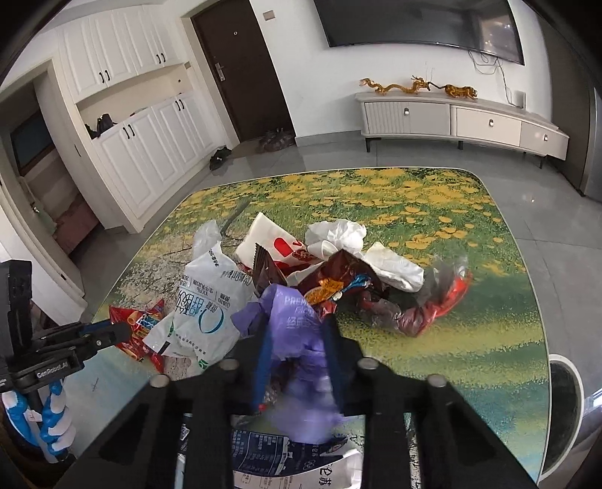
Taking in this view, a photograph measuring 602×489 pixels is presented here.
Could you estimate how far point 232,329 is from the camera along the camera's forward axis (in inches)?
7.48

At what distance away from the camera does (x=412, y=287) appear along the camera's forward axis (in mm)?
153

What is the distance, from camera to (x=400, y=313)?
14.8 centimetres

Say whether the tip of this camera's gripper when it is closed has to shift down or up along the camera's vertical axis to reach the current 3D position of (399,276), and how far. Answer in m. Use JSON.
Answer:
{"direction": "up", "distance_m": 0.026}

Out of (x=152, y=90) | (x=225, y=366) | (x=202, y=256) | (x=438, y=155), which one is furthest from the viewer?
(x=152, y=90)

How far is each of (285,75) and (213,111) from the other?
1.19 meters

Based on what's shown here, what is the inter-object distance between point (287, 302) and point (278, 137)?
215.6 cm

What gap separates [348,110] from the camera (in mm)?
1483

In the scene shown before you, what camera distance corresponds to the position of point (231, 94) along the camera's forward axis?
6.906 feet

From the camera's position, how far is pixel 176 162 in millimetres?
1911

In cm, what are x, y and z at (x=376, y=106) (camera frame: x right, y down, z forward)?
(50.3, -98.6, 116.0)

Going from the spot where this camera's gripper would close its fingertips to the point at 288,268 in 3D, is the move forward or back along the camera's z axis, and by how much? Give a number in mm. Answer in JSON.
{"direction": "forward", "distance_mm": 67}

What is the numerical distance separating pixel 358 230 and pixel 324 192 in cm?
13.6

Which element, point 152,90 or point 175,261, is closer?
point 175,261

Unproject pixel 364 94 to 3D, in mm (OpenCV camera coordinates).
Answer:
(460, -1156, 1244)

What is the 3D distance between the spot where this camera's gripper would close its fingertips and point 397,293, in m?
0.08

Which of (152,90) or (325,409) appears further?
(152,90)

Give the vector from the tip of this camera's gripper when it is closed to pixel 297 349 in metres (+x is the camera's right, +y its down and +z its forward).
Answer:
(-0.001, 0.007, -0.020)

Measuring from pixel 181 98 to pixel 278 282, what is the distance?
2675 mm

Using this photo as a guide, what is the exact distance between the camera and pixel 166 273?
0.30 meters

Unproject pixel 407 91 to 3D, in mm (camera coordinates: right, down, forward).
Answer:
(756, -1171, 1129)

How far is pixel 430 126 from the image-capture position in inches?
44.82

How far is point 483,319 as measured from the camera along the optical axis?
139 millimetres

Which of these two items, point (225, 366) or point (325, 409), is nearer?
point (225, 366)

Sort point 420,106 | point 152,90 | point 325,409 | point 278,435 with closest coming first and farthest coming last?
point 325,409
point 278,435
point 420,106
point 152,90

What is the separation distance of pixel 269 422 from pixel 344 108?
6.258 feet

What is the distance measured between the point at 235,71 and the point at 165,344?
2815mm
